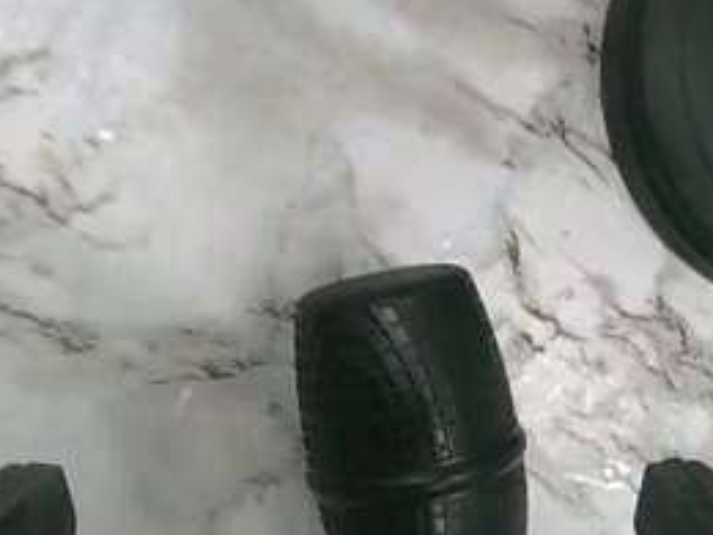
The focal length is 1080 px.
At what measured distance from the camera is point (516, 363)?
0.247 m

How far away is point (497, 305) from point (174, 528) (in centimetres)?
8.8

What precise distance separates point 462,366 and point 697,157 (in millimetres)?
79

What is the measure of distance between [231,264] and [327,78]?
0.046m

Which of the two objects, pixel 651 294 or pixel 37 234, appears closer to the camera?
pixel 37 234

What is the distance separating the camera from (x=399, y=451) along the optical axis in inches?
7.86

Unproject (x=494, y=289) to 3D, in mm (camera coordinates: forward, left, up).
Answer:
(246, -32, -5)

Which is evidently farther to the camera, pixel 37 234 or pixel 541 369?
pixel 541 369

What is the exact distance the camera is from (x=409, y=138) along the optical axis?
242 millimetres

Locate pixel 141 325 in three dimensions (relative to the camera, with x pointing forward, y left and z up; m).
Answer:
(0.232, 0.046, -0.013)

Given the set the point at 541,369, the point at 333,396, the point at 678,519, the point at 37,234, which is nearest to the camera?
the point at 678,519

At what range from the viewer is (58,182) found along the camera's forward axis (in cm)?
22.8

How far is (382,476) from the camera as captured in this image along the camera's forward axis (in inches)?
7.83

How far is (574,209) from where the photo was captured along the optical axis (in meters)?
0.249

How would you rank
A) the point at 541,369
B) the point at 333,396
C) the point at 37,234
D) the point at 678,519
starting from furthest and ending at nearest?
1. the point at 541,369
2. the point at 37,234
3. the point at 333,396
4. the point at 678,519

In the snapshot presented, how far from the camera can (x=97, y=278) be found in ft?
0.754

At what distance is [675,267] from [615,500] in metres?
0.057

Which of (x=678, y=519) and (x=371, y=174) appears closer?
(x=678, y=519)

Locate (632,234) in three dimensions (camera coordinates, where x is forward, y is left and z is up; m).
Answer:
(0.252, -0.065, 0.008)

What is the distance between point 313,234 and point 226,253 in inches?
0.77

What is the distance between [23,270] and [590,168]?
0.420 feet

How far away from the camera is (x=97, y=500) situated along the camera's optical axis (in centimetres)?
23.0

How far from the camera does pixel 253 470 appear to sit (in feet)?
0.774
